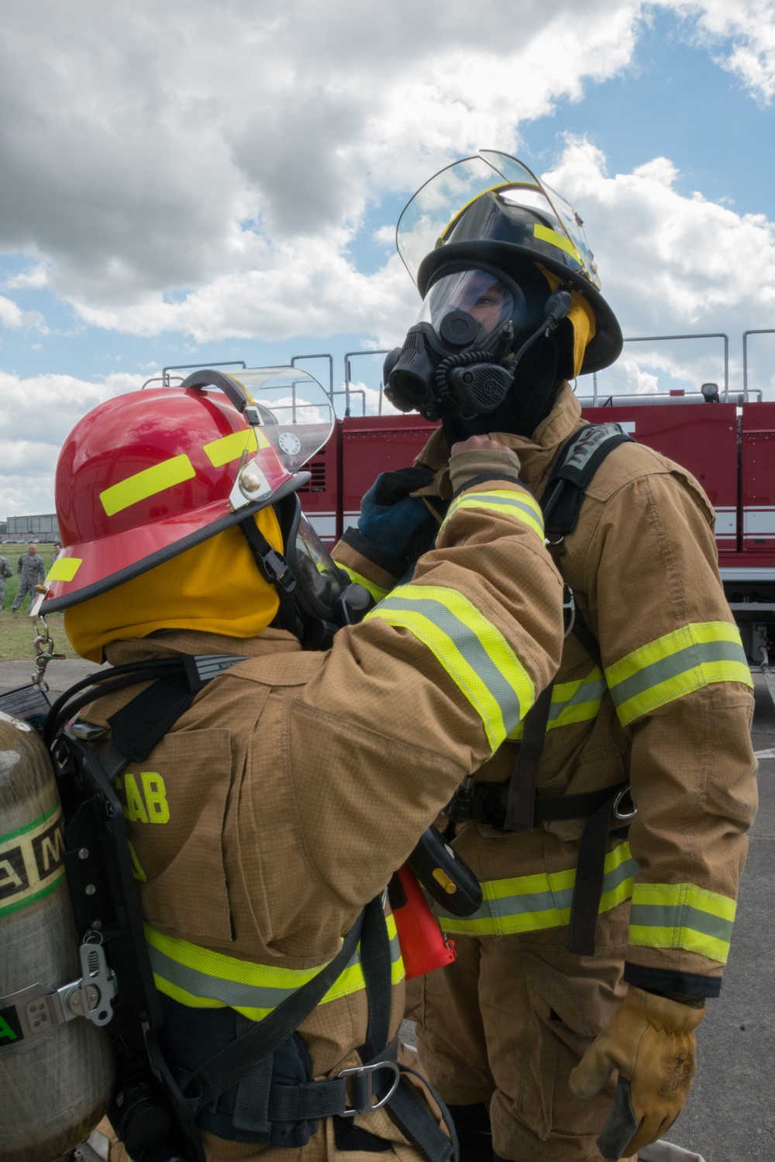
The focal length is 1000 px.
What's the scba face mask located at (470, 343)'s width? Answer in meters.

0.17

How long is the scba face mask located at (470, 343) from one end to the other? Answer in meters.

0.26

Is it the red fire helmet or the shoulder strap located at (556, 527) that's farther from the camera?

shoulder strap

how long is the red fire helmet actually, not in the image
Answer in meters.

0.34

